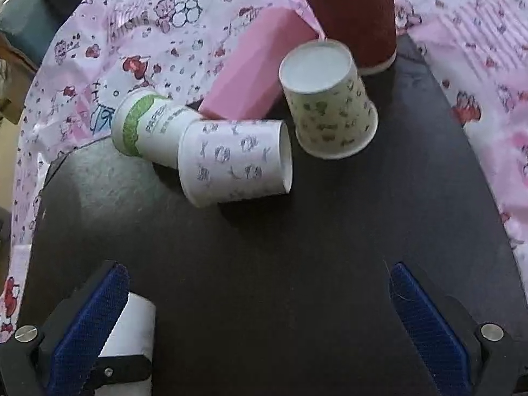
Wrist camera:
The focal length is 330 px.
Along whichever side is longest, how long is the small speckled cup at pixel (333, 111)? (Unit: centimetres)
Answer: 9.1 centimetres or so.
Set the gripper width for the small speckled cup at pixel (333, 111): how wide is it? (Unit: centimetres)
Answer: 5.5 centimetres or so.
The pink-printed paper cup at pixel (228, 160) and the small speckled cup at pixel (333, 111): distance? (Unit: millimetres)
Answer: Roughly 79 millimetres.
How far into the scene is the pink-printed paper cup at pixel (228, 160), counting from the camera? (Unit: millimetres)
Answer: I'd say 226 millimetres.
